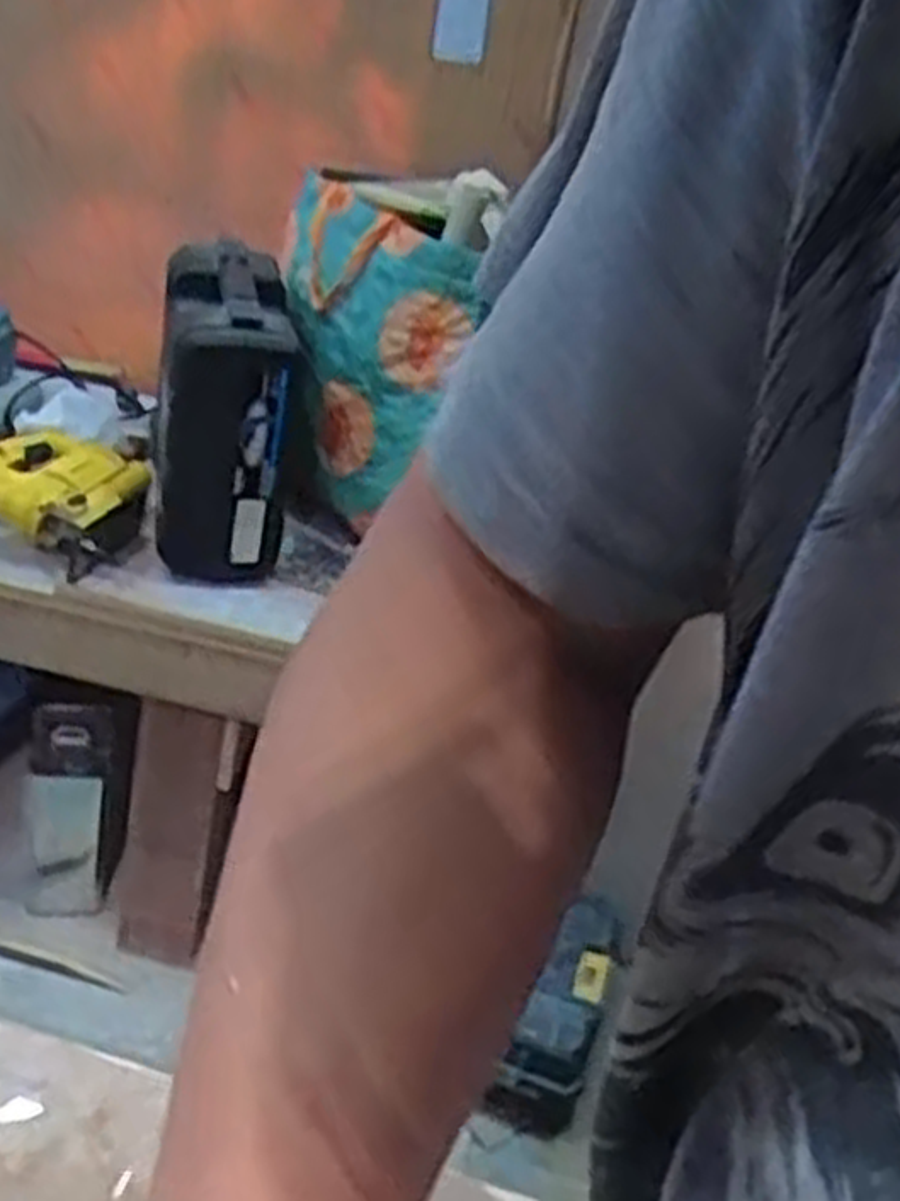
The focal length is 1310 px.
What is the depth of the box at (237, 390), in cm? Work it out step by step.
Endpoints: (239, 242), (213, 585)
Real size ≈ 39.0 cm
Size in the image = √((239 - 213)² + (585 - 242)²) = 344 px
Distance = focal length × real size / size in the image = 1310 × 39.0 / 344 = 148.5 cm
